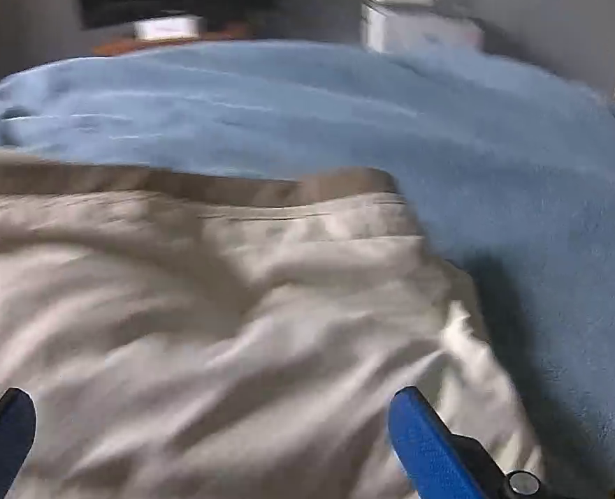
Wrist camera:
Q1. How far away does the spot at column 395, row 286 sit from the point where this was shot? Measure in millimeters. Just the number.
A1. 198

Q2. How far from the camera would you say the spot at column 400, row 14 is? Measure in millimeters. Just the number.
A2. 1185

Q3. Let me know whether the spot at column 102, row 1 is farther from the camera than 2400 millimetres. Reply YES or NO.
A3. NO

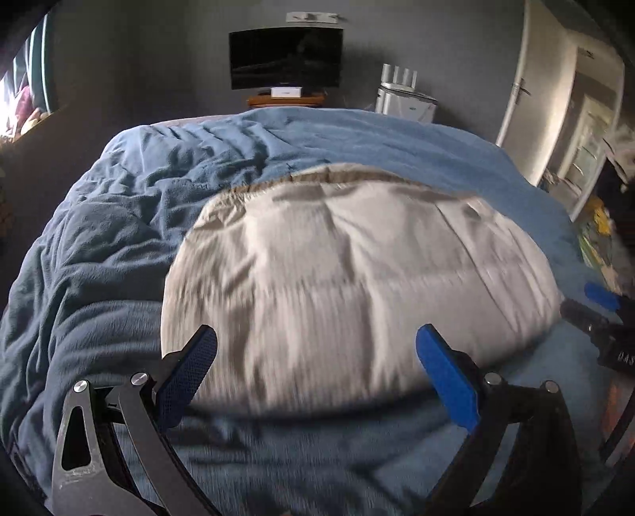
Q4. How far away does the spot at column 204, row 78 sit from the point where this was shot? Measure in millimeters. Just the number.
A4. 1261

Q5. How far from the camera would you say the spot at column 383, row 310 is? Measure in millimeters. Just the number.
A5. 210

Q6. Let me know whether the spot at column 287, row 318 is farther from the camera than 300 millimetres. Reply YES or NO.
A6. NO

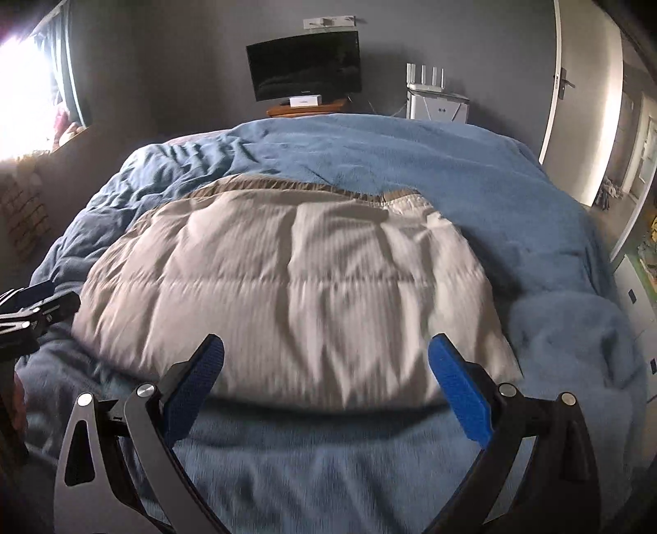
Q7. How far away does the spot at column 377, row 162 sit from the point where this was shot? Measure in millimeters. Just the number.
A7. 525

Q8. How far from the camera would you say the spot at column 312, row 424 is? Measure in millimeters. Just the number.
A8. 208

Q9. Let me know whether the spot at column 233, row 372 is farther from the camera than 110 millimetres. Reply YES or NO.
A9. YES

